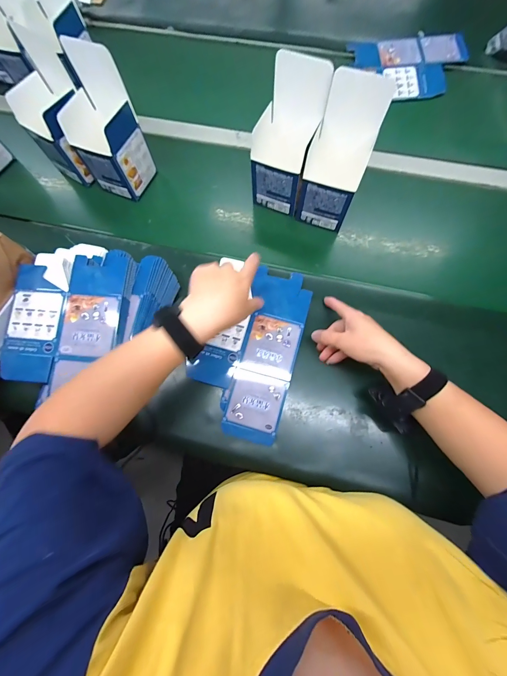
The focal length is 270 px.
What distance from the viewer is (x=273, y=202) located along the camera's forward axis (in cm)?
47.6

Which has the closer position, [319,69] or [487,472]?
[487,472]

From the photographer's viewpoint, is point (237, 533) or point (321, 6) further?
point (321, 6)

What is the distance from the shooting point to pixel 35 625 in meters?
0.137

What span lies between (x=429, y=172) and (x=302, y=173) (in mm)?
315

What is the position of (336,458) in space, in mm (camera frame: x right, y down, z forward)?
(116, 170, 382)

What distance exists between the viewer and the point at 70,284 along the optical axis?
379 mm

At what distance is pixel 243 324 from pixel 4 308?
334 millimetres

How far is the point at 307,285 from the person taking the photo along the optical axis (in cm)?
44.3

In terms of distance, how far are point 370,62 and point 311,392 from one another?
2.242 ft

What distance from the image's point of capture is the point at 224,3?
626mm

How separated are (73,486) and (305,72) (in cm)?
52.2

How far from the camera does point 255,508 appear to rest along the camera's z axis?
23.6 centimetres

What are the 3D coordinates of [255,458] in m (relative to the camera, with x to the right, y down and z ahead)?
(0.002, 0.172, 0.387)

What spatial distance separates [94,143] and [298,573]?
63.2 cm

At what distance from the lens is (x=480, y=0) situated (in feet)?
2.092

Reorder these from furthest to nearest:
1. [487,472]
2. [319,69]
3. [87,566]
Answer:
[319,69] → [487,472] → [87,566]

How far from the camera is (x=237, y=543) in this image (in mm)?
208

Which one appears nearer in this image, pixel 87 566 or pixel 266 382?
pixel 87 566

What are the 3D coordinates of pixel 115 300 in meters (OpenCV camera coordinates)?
(-0.191, -0.052, 0.375)

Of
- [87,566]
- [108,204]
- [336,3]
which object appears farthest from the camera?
[336,3]

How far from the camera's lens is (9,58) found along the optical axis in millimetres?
501

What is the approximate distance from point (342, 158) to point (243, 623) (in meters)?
0.498
